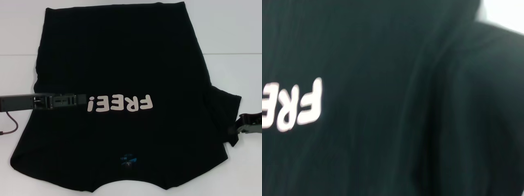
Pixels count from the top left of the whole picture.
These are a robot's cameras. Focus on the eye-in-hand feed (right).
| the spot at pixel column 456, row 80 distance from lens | 23.4 centimetres. |
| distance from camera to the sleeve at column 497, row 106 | 21.2 centimetres. |
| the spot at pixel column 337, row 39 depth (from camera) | 32.4 centimetres. |
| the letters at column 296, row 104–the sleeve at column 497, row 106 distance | 22.4 centimetres. |
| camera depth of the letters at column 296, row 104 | 33.7 centimetres. |
